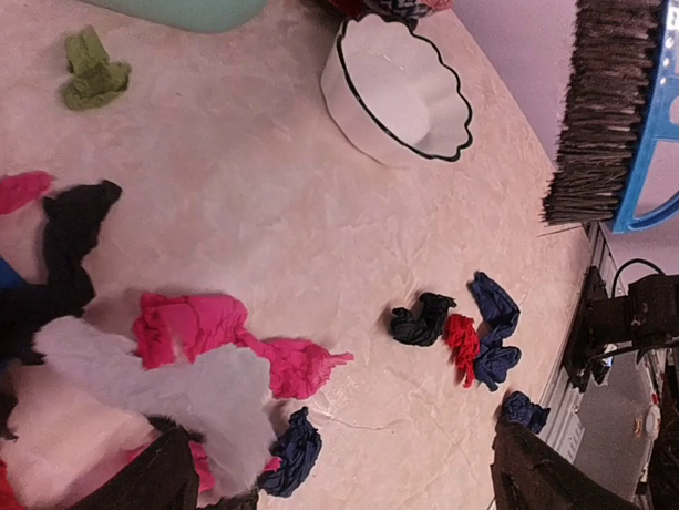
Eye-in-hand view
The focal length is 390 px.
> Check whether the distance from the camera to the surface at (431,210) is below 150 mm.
No.
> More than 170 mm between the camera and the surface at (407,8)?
Yes.
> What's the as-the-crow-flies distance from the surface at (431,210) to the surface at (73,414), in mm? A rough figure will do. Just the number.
295
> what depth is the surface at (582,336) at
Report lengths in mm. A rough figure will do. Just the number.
429
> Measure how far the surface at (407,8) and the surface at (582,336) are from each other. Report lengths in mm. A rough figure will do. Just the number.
431
